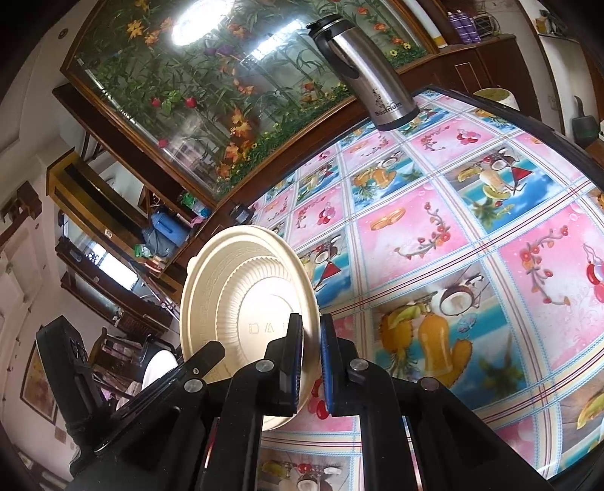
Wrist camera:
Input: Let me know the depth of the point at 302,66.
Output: 0.984 metres
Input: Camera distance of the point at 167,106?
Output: 1.070 metres
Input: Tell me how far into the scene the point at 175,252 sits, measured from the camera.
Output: 1.744 metres
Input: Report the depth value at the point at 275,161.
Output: 1.326 metres
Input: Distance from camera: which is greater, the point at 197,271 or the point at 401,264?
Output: the point at 401,264
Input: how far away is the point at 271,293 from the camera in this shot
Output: 0.194 metres
